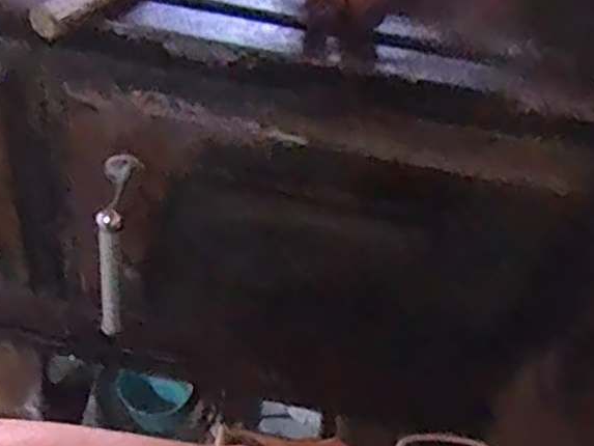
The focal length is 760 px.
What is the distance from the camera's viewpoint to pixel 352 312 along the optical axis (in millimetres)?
1109

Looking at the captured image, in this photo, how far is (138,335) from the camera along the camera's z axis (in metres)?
1.041

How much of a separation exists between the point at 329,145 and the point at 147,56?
0.655 feet

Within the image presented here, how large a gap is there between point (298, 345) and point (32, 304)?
1.285ft

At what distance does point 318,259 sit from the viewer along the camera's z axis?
1.035m

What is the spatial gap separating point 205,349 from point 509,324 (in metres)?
0.444

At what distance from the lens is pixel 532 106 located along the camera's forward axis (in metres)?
0.718

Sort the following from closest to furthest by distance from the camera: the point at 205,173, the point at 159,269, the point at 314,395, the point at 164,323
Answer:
the point at 205,173 → the point at 159,269 → the point at 164,323 → the point at 314,395

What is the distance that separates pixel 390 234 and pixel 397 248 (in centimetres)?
3.3

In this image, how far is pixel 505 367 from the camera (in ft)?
3.820

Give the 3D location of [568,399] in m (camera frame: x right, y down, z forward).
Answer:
(0.397, 0.263, 1.151)

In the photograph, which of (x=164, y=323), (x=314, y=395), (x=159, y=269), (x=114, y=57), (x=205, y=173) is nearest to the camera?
(x=114, y=57)

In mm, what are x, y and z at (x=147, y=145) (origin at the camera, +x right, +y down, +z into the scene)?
(-152, -78, 773)

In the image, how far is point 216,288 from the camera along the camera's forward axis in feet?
3.326

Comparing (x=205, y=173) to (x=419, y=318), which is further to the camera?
(x=419, y=318)

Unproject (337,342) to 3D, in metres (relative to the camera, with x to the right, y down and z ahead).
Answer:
(0.060, 0.179, 1.134)

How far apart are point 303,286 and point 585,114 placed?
464mm

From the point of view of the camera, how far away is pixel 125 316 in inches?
39.46

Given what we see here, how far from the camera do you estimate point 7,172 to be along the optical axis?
0.825 metres

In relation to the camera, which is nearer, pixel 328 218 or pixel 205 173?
pixel 205 173

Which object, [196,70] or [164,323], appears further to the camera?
[164,323]

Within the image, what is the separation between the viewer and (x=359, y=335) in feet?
3.731

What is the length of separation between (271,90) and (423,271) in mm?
446
